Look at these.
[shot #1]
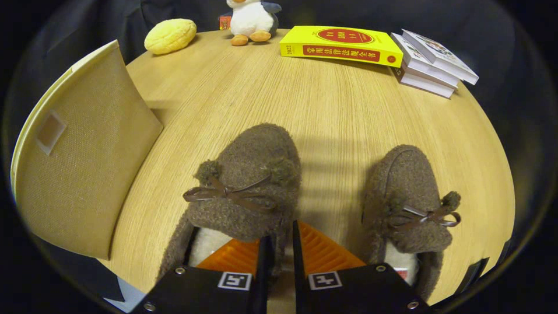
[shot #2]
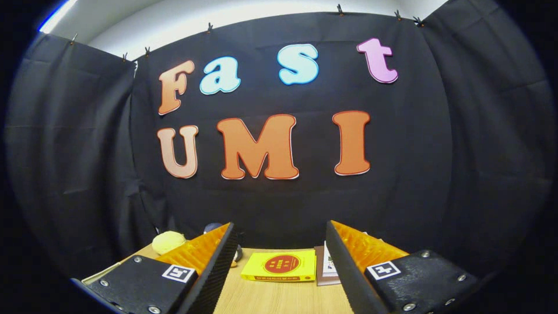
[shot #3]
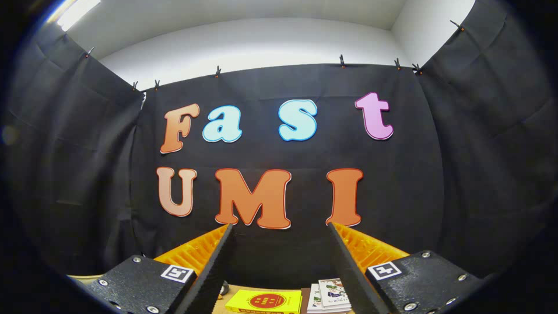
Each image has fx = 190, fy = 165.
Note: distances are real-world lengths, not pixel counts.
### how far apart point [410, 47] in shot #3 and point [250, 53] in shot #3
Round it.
Approximately 70 inches

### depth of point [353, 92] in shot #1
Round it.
Approximately 12 inches

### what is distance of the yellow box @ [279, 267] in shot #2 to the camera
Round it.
Approximately 23 inches

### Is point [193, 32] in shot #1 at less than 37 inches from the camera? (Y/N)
Y

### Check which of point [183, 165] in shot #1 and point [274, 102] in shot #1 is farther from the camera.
Point [274, 102] in shot #1

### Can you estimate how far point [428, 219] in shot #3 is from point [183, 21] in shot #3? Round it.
Approximately 122 inches

